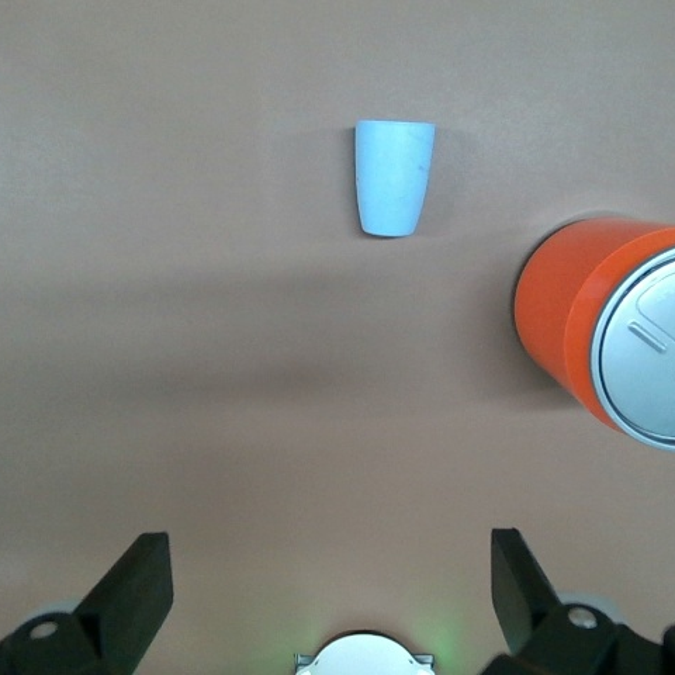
[INFO] the large orange can located at x=671, y=326 position wrt fingertips: right by 23.7 cm, up by 4.2 cm, forward by 23.9 cm
[INFO] the little blue cup located at x=394, y=151 position wrt fingertips: right by 3.9 cm, up by 19.2 cm, forward by 35.5 cm
